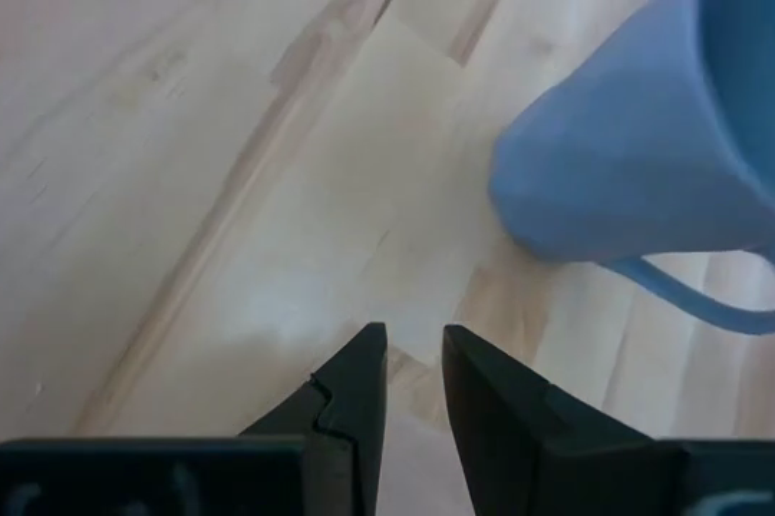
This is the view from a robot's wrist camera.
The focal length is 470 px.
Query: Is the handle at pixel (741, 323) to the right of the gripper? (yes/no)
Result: Yes
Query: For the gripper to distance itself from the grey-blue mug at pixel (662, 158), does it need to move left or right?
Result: Left
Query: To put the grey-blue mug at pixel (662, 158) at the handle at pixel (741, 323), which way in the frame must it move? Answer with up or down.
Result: Down
